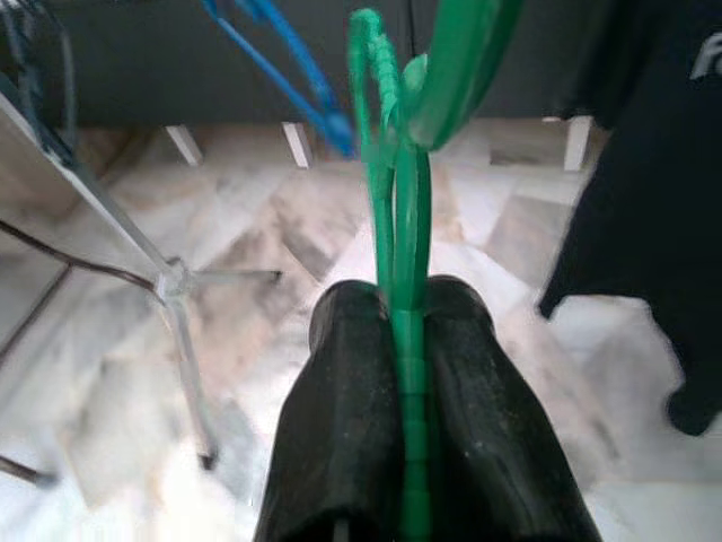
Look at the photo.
(1) Under 90cm from the camera, pixel (34, 127)? Write 1 for yes and 0 for no.
Solution: 1
(2) Under 15cm from the camera, pixel (431, 117)? Write 1 for yes and 0 for no.
Solution: 1
(3) Under 62cm from the camera, pixel (32, 409)? Write 1 for yes and 0 for no.
Solution: 0
